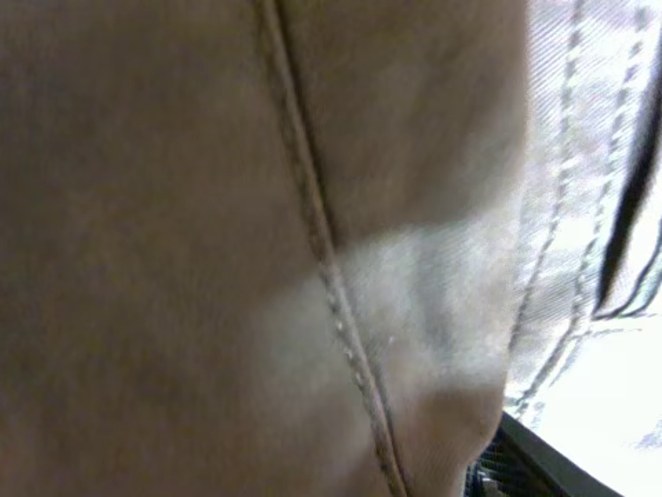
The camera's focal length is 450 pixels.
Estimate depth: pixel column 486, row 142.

It's about 0.076 m away.

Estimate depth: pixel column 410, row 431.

It's about 0.083 m away.

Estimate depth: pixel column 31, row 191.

It's about 0.072 m away.

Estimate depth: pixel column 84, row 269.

It's about 0.077 m away.

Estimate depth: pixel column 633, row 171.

It's about 0.084 m away.

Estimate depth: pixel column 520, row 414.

It's about 0.113 m away.

